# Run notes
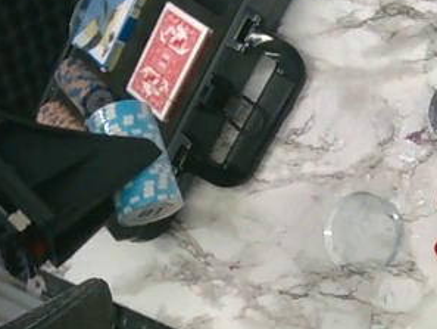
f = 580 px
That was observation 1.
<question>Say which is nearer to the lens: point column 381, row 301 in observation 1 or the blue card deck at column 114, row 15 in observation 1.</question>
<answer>point column 381, row 301 in observation 1</answer>
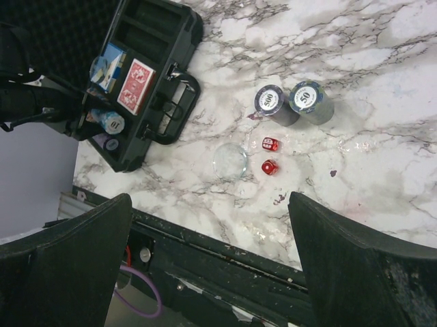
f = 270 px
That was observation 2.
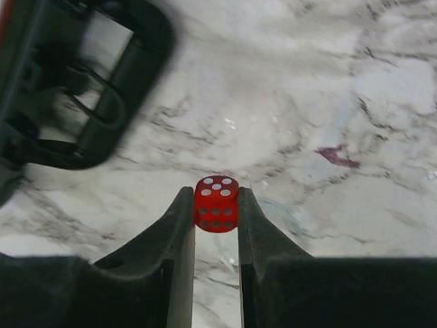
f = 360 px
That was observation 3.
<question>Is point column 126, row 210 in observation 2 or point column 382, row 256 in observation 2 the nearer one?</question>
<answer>point column 382, row 256 in observation 2</answer>
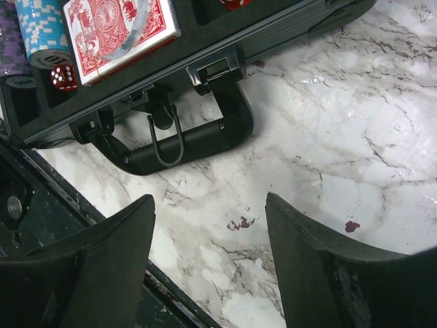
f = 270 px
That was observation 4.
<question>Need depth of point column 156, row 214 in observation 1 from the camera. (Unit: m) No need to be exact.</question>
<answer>0.36 m</answer>
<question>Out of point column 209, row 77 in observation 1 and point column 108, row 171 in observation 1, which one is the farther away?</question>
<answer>point column 209, row 77 in observation 1</answer>
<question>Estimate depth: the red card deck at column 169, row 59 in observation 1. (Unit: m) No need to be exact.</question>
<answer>0.53 m</answer>
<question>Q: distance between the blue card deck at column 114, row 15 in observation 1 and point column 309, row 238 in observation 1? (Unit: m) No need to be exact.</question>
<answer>0.30 m</answer>
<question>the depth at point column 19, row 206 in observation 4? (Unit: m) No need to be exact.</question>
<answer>0.34 m</answer>
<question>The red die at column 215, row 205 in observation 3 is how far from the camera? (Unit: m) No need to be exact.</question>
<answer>0.14 m</answer>
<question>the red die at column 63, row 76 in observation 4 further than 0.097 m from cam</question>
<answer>yes</answer>
